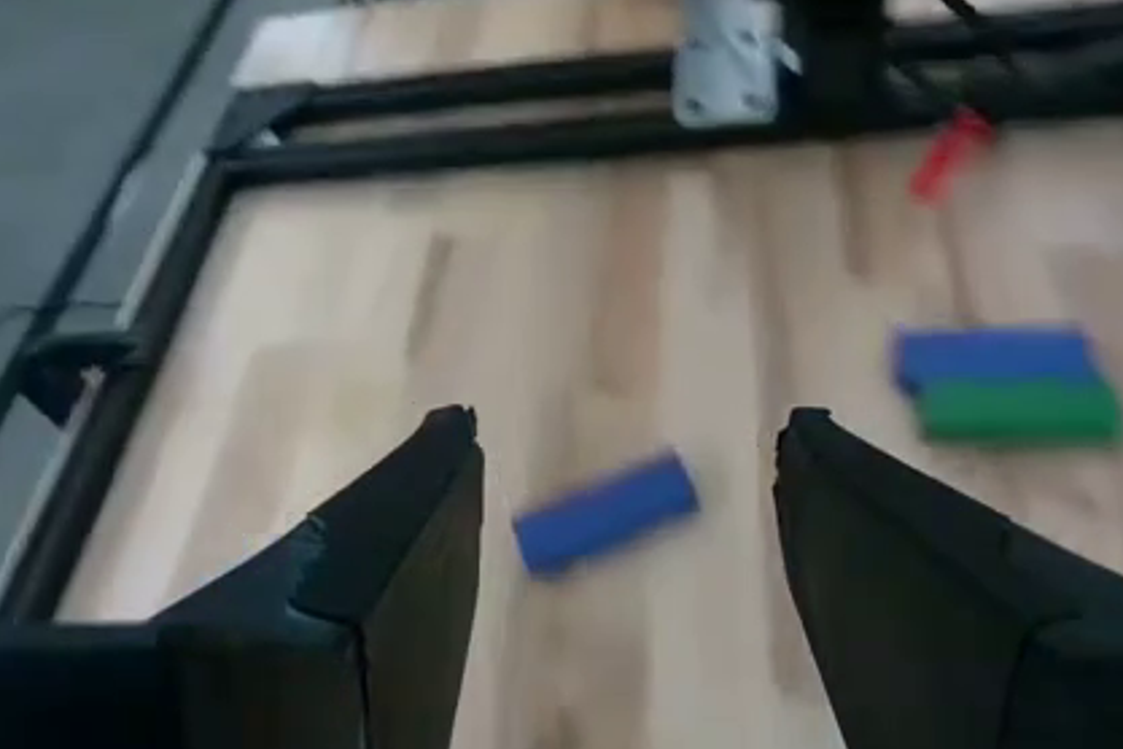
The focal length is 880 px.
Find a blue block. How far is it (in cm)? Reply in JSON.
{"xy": [593, 518], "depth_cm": 35.7}
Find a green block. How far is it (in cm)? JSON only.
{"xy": [1043, 410], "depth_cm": 34.1}
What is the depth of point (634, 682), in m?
0.327
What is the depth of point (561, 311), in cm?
44.1
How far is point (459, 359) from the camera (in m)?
0.437
